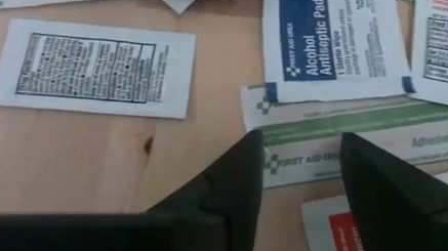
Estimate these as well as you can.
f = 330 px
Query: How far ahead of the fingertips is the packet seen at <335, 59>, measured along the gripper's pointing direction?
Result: 0.6 centimetres
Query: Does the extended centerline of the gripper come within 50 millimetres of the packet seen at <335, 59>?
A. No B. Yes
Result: B.
